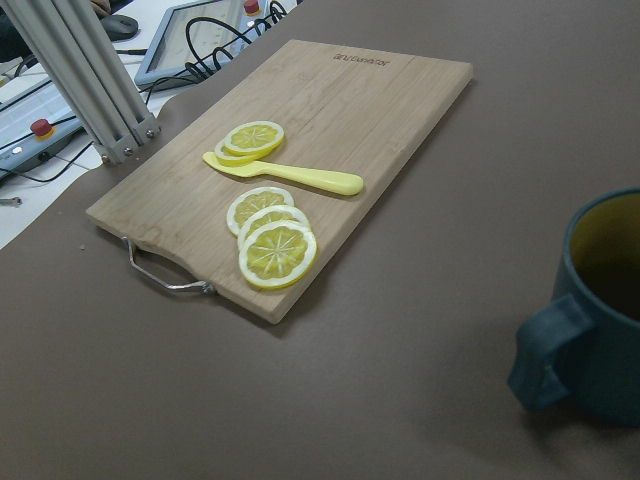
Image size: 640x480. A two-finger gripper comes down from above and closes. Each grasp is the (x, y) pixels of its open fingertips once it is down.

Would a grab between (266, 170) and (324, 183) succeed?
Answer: No

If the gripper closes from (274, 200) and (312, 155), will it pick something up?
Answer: Yes

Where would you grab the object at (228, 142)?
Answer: [[267, 195], [306, 155]]

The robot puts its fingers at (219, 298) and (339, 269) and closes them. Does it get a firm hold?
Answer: No

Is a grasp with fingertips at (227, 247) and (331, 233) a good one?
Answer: Yes

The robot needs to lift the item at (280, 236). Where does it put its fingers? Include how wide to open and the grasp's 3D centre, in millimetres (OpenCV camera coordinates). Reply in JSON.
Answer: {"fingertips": [[227, 262], [329, 232]], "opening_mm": 80, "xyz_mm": [-32, 3, 353]}

